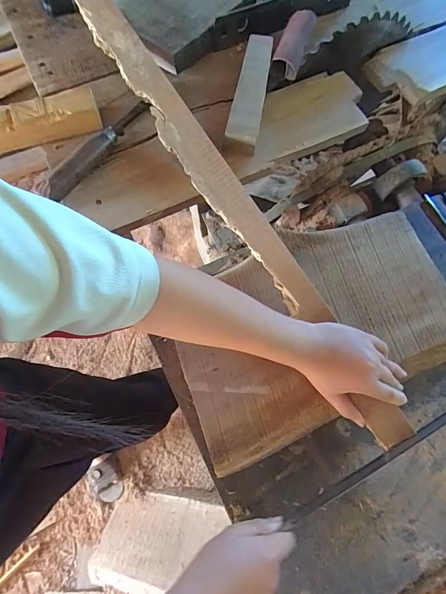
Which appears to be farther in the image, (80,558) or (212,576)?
(80,558)

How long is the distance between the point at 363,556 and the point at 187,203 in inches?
18.98

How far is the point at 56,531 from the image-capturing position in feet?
3.461

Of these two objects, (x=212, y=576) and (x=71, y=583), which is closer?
(x=212, y=576)

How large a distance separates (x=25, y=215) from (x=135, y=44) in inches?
16.91

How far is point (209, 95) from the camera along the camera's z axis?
533mm

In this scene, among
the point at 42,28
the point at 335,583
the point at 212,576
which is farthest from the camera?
the point at 42,28

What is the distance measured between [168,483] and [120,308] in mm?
979

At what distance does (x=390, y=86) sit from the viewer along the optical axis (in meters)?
0.540

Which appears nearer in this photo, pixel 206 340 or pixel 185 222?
pixel 206 340

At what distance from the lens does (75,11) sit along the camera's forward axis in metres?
0.580

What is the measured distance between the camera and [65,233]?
0.218 m

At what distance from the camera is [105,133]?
0.471m

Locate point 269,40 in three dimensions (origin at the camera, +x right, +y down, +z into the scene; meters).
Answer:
(0.071, -0.387, 0.516)

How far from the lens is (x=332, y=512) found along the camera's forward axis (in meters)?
0.396

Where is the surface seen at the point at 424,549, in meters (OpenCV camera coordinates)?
(0.229, 0.287, 0.382)

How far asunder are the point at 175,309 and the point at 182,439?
36.94 inches

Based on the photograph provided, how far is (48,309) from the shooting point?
0.213 metres

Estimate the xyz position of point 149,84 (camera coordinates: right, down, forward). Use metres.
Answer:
(-0.102, -0.297, 0.481)

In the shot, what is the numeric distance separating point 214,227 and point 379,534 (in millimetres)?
505

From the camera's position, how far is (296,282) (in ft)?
1.371

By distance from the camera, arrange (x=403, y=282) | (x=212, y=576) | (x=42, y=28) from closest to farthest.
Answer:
1. (x=212, y=576)
2. (x=403, y=282)
3. (x=42, y=28)

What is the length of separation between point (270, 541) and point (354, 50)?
680 millimetres
